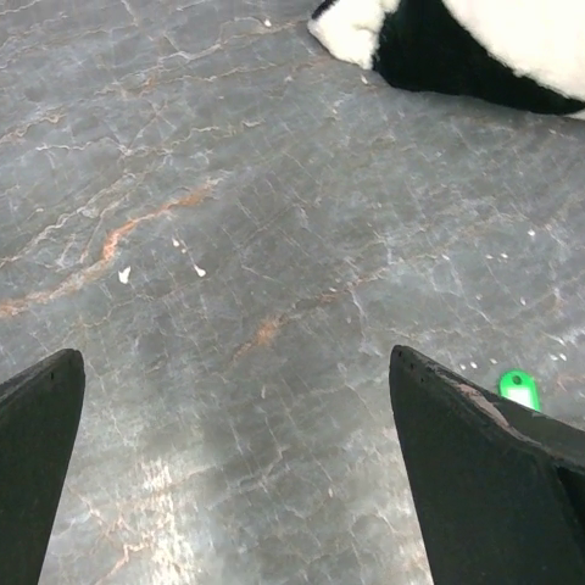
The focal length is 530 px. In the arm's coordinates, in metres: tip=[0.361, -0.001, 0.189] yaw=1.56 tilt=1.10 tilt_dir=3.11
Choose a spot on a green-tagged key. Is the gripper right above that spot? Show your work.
Green-tagged key: at (518, 377)
Where the gripper would land: (227, 388)
Gap right in the picture ≈ 0.184 m
Gap up in the picture ≈ 0.005 m
Picture right, in the arm's axes = (cos(yaw), sin(yaw)) = (cos(1.56), sin(1.56)) = (0.011, 1.000)
Picture up, in the arm's axes = (-sin(yaw), cos(yaw)) = (-1.000, 0.011)
Move = gap right × picture right + gap up × picture up = 0.184 × (0.011, 1.000) + 0.005 × (-1.000, 0.011) = (-0.003, 0.184) m
Goal = tip + move = (0.361, -0.001) + (-0.003, 0.184) = (0.358, 0.183) m
Distance to move = √((-0.003)² + 0.184²) = 0.184 m
Lined up (within 0.02 m)? 0.184 ≥ 0.02, so no
